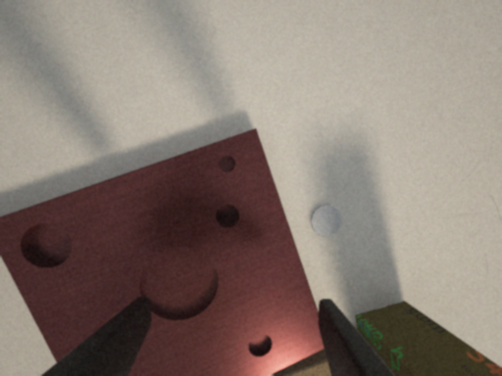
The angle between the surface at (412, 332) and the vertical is 0 deg.
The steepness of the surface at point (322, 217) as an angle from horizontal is 0 deg.
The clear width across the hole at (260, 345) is 0.013m.
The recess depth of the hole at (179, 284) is 0.005m.
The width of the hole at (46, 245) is 0.021m.
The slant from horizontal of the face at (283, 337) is 0 deg.
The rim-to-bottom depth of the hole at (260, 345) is 0.005m.
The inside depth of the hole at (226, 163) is 0.006m.
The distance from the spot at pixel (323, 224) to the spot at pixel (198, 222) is 0.069m.
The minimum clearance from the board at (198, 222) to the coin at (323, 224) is 0.014m.
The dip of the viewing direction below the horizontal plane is 78 deg.
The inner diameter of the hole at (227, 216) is 0.012m.
